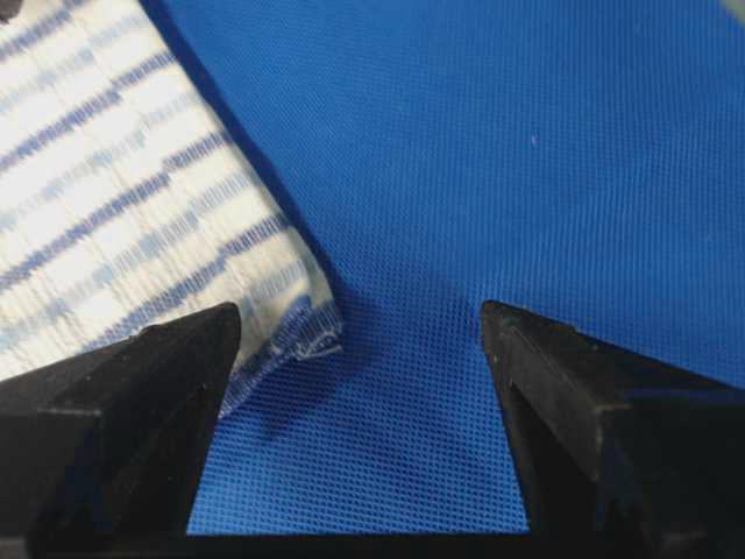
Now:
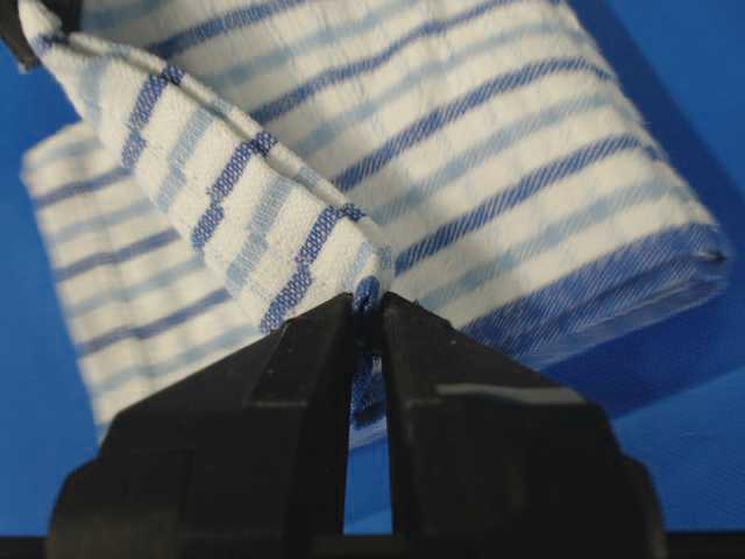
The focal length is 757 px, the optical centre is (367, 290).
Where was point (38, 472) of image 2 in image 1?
out of view
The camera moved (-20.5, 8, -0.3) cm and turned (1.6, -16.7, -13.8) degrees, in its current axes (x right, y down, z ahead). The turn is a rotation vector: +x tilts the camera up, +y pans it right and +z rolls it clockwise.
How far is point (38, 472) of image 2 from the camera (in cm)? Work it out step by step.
Same point in image 1: out of view, so can't triangulate
Estimated depth ~ 22.6 cm
